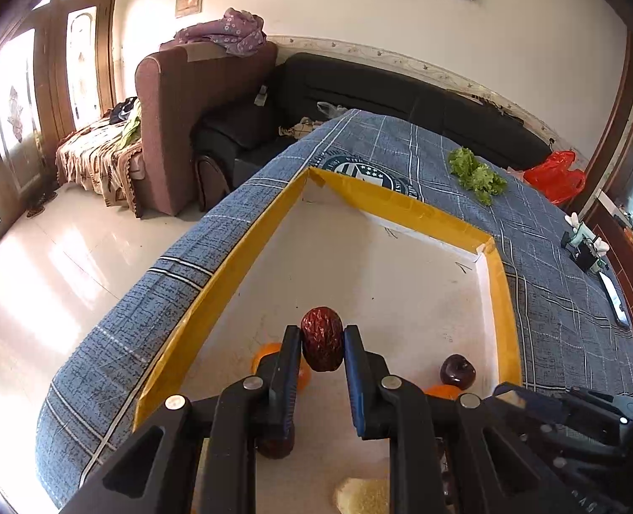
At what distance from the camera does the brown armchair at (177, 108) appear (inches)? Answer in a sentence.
Relative to the camera, the brown armchair at (177, 108) sits at a depth of 35.2 inches.
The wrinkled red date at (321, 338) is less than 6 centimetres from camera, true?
no
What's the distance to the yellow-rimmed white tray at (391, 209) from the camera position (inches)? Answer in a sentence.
The estimated depth of the yellow-rimmed white tray at (391, 209) from the camera is 10.6 inches.
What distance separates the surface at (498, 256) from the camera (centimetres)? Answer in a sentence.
The estimated depth of the surface at (498, 256) from the camera is 21.9 centimetres.
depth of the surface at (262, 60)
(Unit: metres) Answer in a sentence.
The surface at (262, 60) lies at roughly 1.153 metres from the camera.
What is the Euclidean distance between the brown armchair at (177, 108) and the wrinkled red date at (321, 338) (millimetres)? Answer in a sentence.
Between the brown armchair at (177, 108) and the wrinkled red date at (321, 338), the distance is 1225 millimetres.
